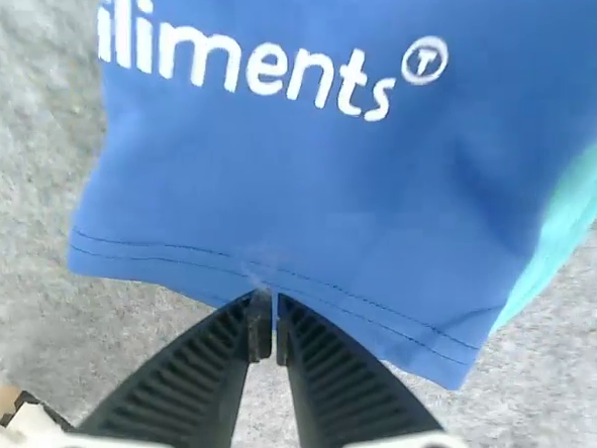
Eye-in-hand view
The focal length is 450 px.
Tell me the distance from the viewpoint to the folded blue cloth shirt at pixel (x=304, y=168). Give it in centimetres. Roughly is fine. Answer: 14 cm
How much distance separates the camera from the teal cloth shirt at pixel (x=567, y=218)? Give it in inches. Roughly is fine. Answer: 6 in
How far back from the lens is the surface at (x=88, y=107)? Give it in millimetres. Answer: 173 mm
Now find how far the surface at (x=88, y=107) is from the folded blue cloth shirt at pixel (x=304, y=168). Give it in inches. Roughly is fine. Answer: 4 in
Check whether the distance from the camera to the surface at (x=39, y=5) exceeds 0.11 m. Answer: Yes
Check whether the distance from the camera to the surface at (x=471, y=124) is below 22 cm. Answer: Yes
